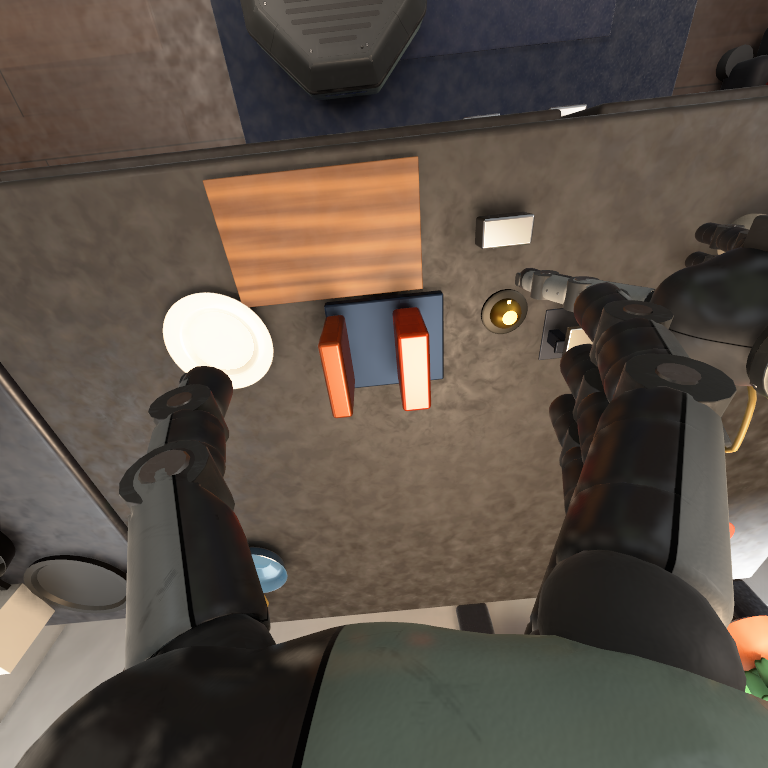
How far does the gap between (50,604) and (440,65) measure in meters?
2.319

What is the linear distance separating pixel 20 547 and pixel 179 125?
4.927 ft

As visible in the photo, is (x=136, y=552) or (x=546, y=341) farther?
(x=546, y=341)

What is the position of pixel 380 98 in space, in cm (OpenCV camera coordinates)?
(-1.3, -103.2, 123.3)

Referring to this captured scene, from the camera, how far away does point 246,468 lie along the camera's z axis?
0.921m

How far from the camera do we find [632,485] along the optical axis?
4.7 centimetres

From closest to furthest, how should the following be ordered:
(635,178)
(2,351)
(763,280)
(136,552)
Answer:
1. (136,552)
2. (763,280)
3. (635,178)
4. (2,351)

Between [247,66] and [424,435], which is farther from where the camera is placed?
[247,66]

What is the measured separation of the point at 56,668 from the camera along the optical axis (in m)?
2.143

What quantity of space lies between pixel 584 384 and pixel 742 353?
0.444 feet

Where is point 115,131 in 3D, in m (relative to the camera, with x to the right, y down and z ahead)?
(-0.993, -0.934, 1.262)

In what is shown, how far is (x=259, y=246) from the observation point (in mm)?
621

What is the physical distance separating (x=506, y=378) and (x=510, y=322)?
163 mm

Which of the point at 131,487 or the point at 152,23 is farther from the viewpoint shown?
the point at 152,23

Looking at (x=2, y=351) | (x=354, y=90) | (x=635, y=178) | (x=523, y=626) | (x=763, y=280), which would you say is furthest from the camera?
(x=523, y=626)

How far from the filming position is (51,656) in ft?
7.230

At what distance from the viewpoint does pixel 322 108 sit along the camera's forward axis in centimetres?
124.1

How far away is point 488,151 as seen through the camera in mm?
572

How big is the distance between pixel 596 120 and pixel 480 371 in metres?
0.482

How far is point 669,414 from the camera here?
5.7cm

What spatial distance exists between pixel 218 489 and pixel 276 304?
0.652 meters

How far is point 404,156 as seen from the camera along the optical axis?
57.1 centimetres

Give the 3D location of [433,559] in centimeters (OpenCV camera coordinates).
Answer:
(17.1, 60.5, 117.6)
